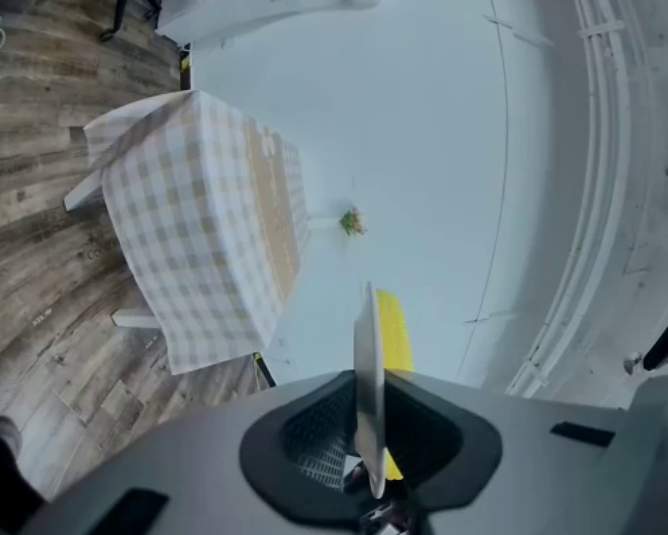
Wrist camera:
Need depth of point (179, 243) from the camera. Tell me briefly.
Answer: Estimated at 41.2cm.
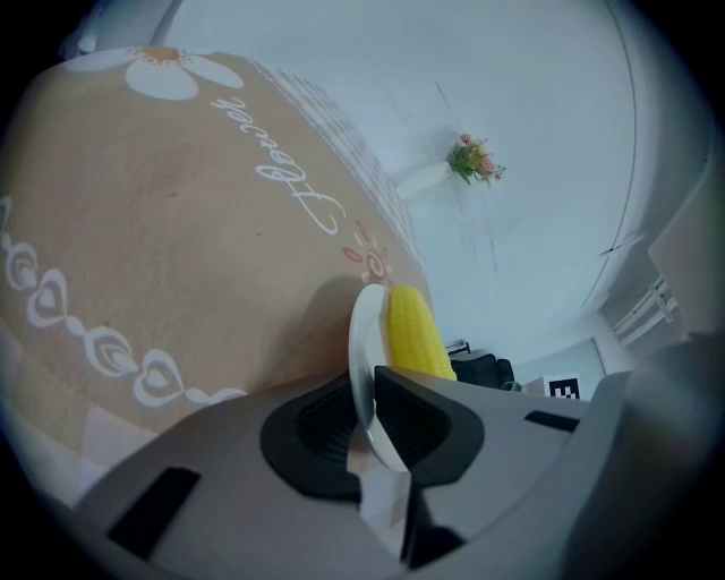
Need depth of point (327, 301) from the camera. Tell me briefly.
Answer: Estimated at 12.0cm.
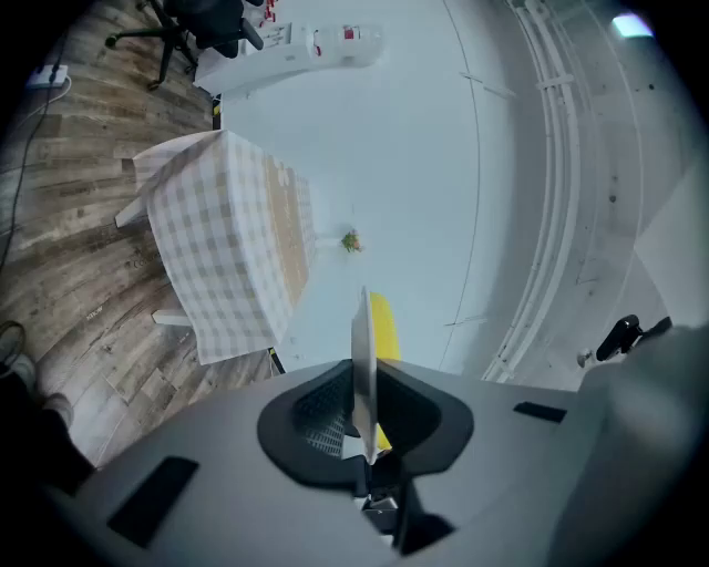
Need depth of the table seen at (221, 239) from the camera. Tell me briefly.
Answer: Estimated at 34.8cm.
